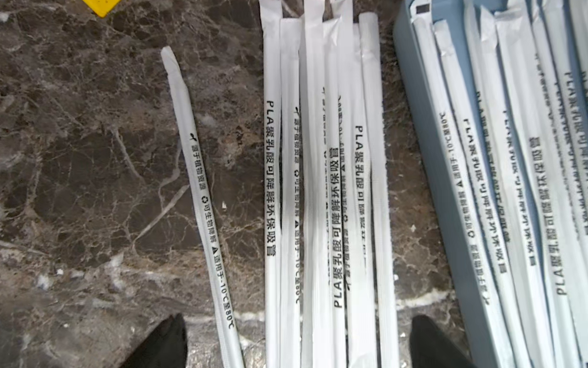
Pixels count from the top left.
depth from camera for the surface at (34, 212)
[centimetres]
19.8 cm
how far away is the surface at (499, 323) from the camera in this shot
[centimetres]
19.5 cm
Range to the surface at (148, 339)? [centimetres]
8.6 cm
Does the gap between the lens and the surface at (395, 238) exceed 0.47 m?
No
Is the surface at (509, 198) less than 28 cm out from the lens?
Yes
